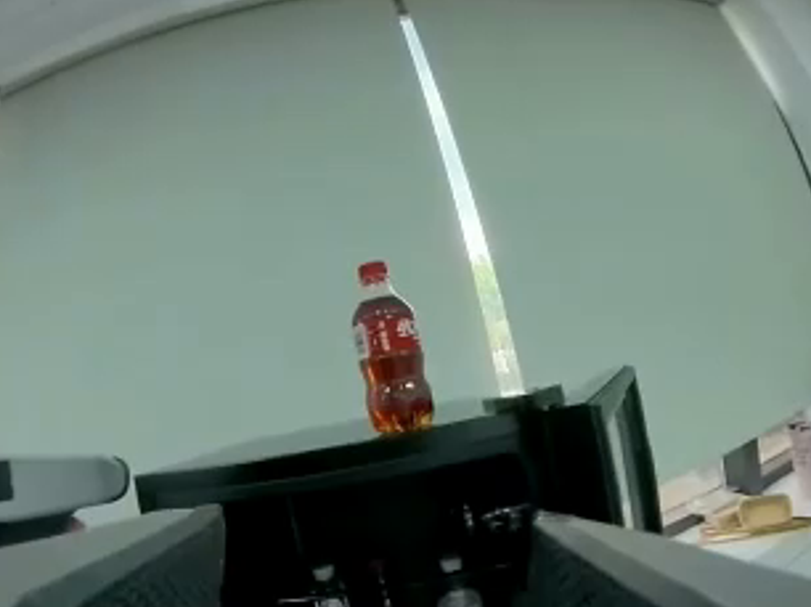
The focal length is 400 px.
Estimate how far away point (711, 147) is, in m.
1.238
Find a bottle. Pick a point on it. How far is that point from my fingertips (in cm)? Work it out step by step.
Where the fingertips would meet: pixel (343, 498), depth ≈ 10.7 cm
Bottle: pixel (388, 340), depth ≈ 35.2 cm
Ahead = object depth - fingertip depth = 35.2 - 10.7 = 24.5 cm
Right of the fingertips ≈ 2.5 cm
Down from the fingertips ≈ -2.6 cm
Distance = √(ahead² + right² + down²) = √(24.5² + 2.5² + (-2.6)²) = 24.8 cm
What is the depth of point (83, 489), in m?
0.171
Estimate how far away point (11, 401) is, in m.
1.031
